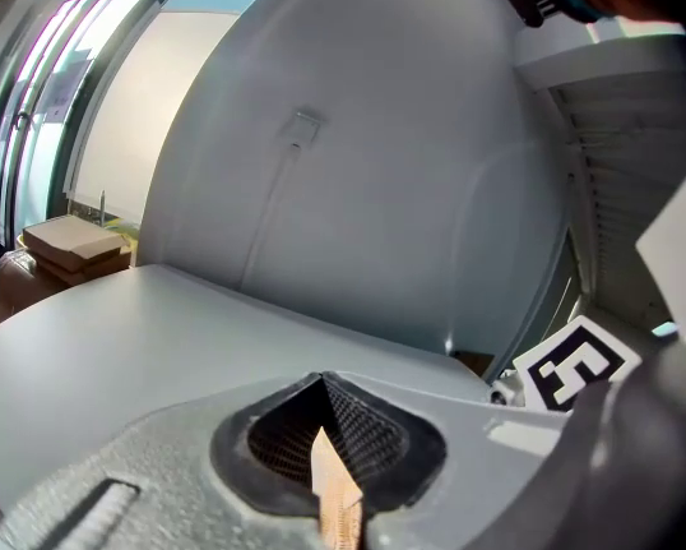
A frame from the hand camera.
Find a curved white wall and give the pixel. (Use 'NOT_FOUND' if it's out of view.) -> [399, 151]
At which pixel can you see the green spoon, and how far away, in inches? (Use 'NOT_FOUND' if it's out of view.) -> NOT_FOUND
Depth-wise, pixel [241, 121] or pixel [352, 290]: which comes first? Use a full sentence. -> Between pixel [241, 121] and pixel [352, 290], the lens is nearest to pixel [241, 121].
